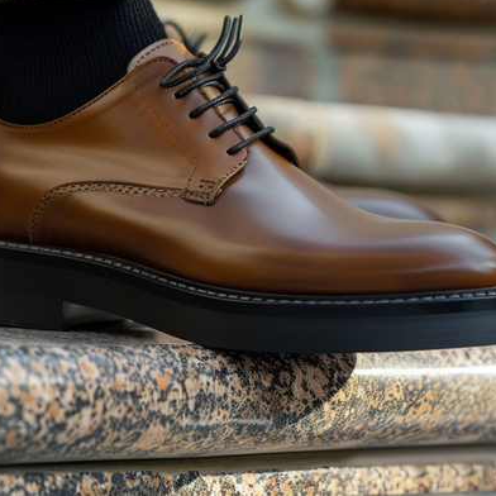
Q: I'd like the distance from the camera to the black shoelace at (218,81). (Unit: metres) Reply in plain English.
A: The black shoelace at (218,81) appears at a camera distance of 0.617 metres.
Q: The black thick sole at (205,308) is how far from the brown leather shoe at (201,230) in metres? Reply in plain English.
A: Going straight from the brown leather shoe at (201,230) to the black thick sole at (205,308) covers 0.038 metres.
